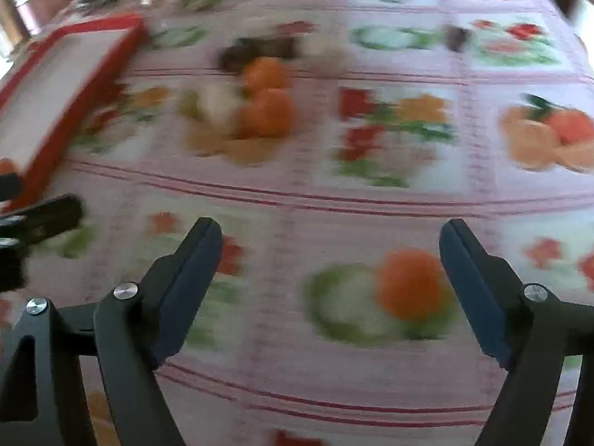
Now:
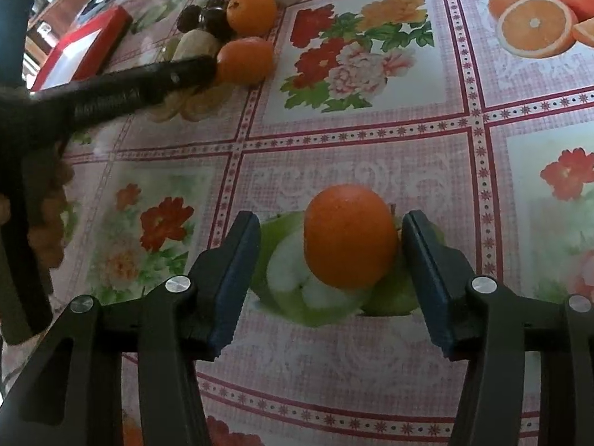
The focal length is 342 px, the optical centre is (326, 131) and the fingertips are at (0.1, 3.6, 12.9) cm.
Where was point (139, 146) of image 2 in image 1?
[175, 175]
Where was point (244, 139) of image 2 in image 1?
[296, 195]
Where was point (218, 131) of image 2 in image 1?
[267, 181]
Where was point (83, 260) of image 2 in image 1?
[106, 277]
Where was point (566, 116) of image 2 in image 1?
[545, 214]
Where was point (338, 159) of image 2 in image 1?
[384, 226]
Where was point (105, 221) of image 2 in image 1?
[134, 243]
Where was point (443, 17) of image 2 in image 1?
[462, 123]
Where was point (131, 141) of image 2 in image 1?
[163, 168]
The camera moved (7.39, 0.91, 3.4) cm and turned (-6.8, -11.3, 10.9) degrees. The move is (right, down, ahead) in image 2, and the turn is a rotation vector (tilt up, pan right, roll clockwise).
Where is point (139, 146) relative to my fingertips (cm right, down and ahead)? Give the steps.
Same point in image 1: (175, 175)
Lens distortion: too large to triangulate
Depth by eye ~ 21.6 cm
Right of the camera ~ -13.2 cm
Down from the camera ~ 1.0 cm
Offset = (right, down, depth) - fingertips = (-13.2, 1.0, 21.6) - (0.1, 3.6, 12.9) = (-13.3, -2.6, 8.7) cm
Would the fingertips close on that exact spot? no
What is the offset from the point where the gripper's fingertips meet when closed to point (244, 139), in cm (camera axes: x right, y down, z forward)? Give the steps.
Same point in image 1: (296, 195)
Lens distortion: small
Without the rotation = (296, 195) rotated by (6.8, 11.3, -10.9) degrees = (372, 152)
Disparity in x = 372 - 244 = 128 px
Pixels from centre = 372 - 326 = 46 px
Depth = (focal length * move right - pixels from centre * move ahead) / disparity = (342 * 7.39 - 46 * 3.4) / 128 = (2527.38 - 156.4) / 128 = 2370.98 / 128 = 18.5 cm
Right of the camera = (x - centre x) * depth / focal length = (244 - 326) * 18.5 / 342 = -4.4 cm
Down from the camera = (y - centre y) * depth / focal length = (139 - 131) * 18.5 / 342 = 0.4 cm
Offset = (right, down, depth) - fingertips = (-4.4, 0.4, 18.5) - (0.1, 3.6, 12.9) = (-4.5, -3.2, 5.6) cm
Would the fingertips close on that exact spot? no
